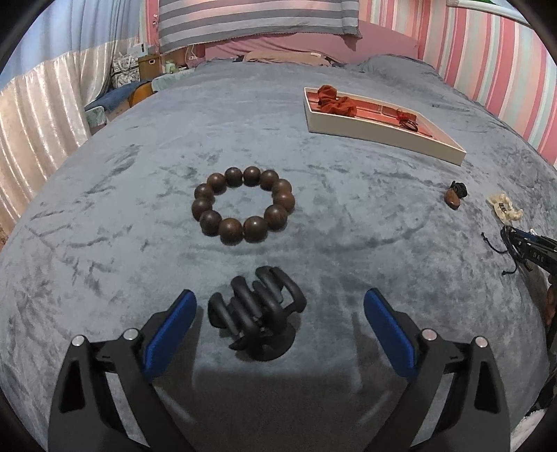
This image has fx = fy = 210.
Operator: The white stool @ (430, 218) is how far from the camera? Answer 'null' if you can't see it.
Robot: null
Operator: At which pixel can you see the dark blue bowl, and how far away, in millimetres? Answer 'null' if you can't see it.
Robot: null
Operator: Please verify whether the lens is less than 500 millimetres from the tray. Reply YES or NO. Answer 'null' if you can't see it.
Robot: YES.
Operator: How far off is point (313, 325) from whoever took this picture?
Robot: ~127 millimetres.
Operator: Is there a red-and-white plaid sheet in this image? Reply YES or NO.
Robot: NO.
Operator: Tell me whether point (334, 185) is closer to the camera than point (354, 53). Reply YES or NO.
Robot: YES.
